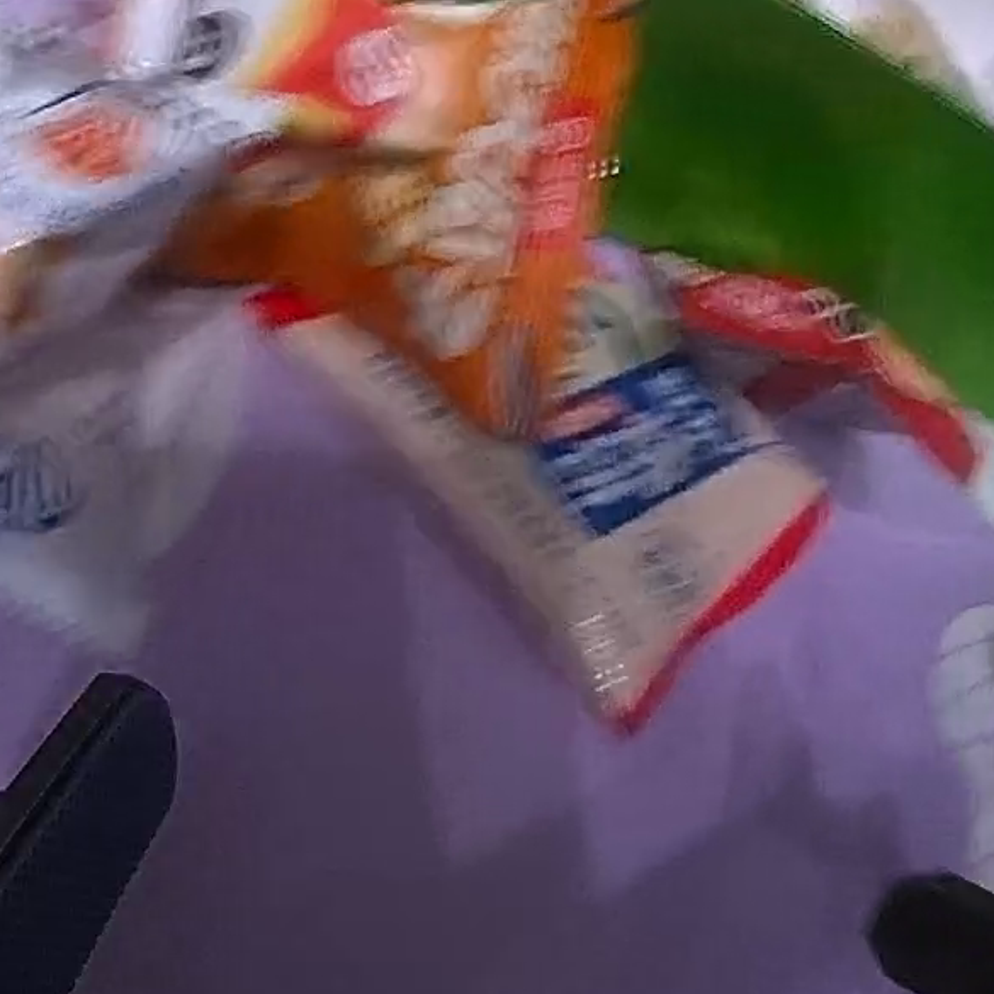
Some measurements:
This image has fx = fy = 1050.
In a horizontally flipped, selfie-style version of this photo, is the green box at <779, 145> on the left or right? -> left
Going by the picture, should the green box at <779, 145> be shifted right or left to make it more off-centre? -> right
